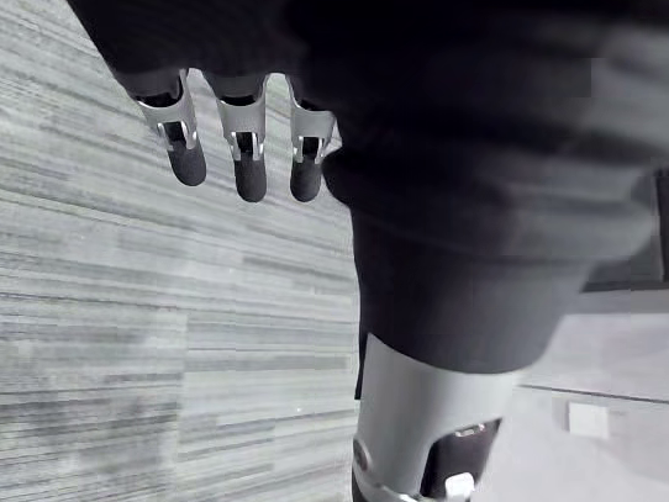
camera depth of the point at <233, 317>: 669 millimetres
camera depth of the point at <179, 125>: 134 millimetres
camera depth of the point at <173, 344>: 594 millimetres
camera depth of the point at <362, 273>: 74 millimetres
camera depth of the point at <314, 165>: 156 millimetres
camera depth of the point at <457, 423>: 73 millimetres
